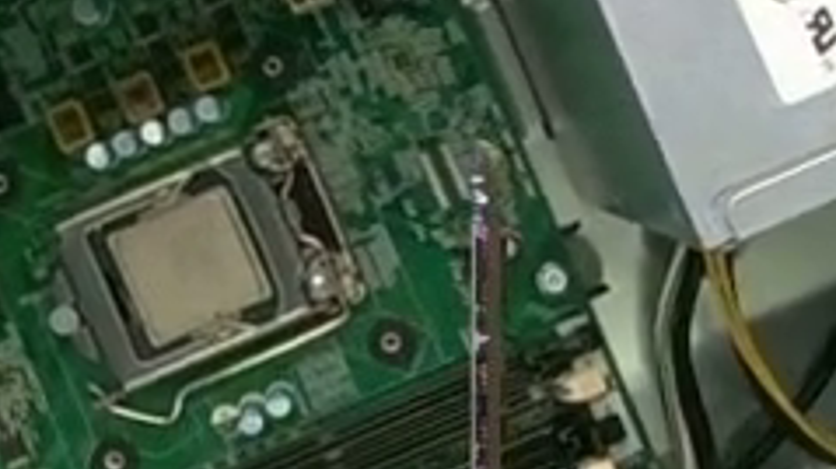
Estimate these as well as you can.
**Question:** which way would the matt green circuit board @ 71,180 have to go, left or right, to be in the middle of the frame horizontally?
**Answer:** Right

**Question:** Across the image, toward the matt green circuit board @ 71,180, which way does the CPU socket need to go? Left or right?
**Answer:** Left

**Question:** To head to the matt green circuit board @ 71,180, should the CPU socket move down or up in the image?
**Answer:** Up

**Question:** Based on the image, is the CPU socket more than 0.2 meters across?
**Answer:** No

